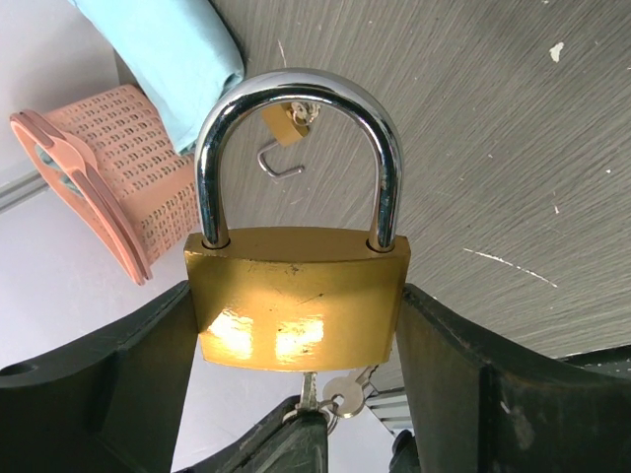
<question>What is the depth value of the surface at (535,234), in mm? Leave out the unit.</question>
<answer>320</answer>
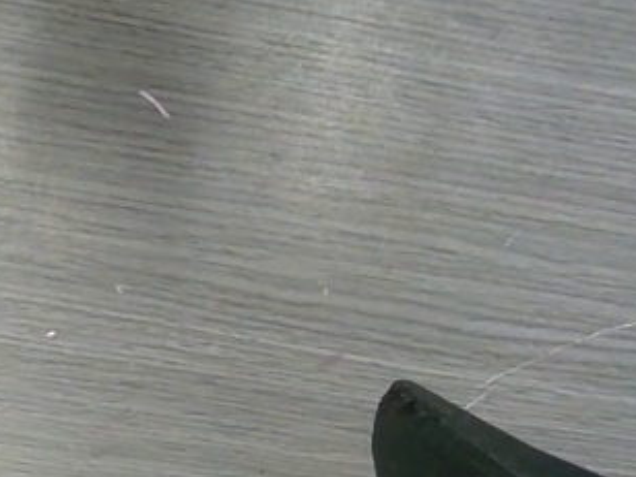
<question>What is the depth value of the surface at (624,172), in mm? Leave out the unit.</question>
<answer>255</answer>
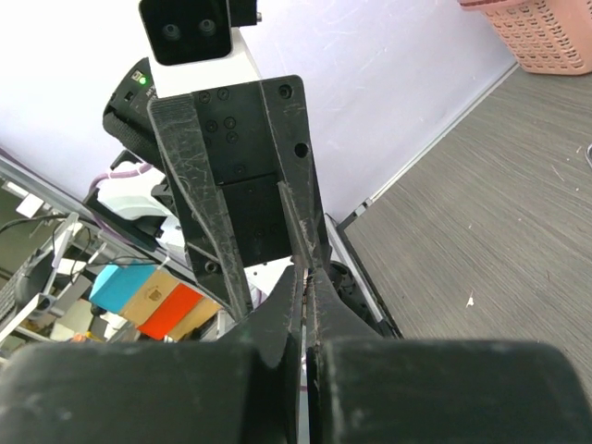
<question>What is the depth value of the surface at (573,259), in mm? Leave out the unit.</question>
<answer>427</answer>
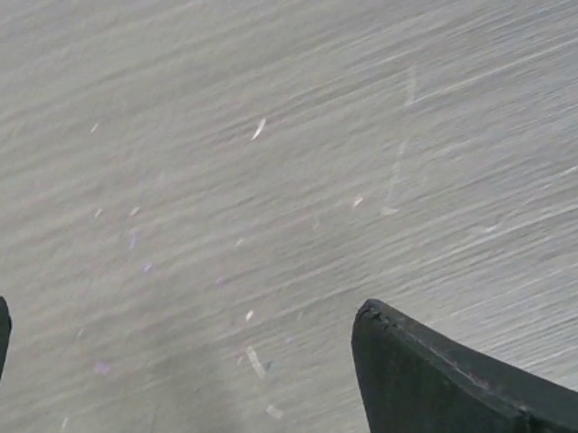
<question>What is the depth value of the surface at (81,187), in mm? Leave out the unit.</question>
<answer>344</answer>
